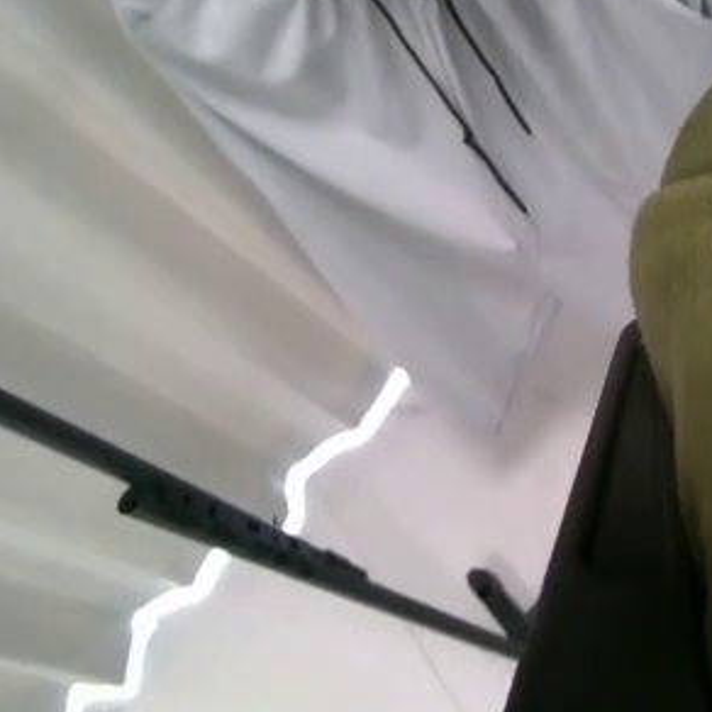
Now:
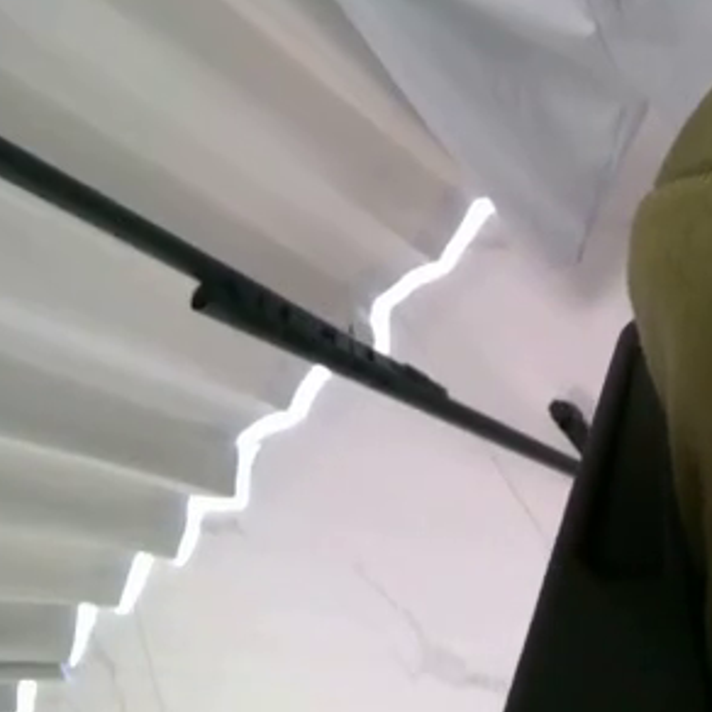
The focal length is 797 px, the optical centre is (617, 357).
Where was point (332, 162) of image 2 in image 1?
[255, 336]
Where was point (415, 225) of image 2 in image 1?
[334, 395]
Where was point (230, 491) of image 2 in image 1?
[119, 678]
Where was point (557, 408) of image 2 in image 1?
[475, 577]
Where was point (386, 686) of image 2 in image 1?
out of view
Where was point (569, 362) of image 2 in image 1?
[489, 528]
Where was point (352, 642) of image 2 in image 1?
out of view
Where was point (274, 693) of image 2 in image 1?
out of view
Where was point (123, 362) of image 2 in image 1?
[15, 541]
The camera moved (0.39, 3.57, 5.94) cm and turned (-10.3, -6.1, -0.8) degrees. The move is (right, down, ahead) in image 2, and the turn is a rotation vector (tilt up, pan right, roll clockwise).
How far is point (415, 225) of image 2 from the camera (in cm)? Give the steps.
In image 1: (334, 395)
Lens distortion: small
Without the rotation = (334, 395) rotated by (10.3, 6.1, 0.8) degrees = (425, 249)
Disparity in y = 249 - 225 = 24 px
Pixels from centre = 249 - 357 = -108 px
Depth = (focal length * move down - pixels from centre * move ahead) / disparity = (797 * 3.57 - (-108) * 5.94) / 24 = (2845.29 - (-641.52)) / 24 = 3486.81 / 24 = 145.3 cm
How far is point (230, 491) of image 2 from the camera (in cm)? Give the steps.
In image 1: (119, 678)
Lens distortion: too large to triangulate
Estimated depth: about 154.8 cm
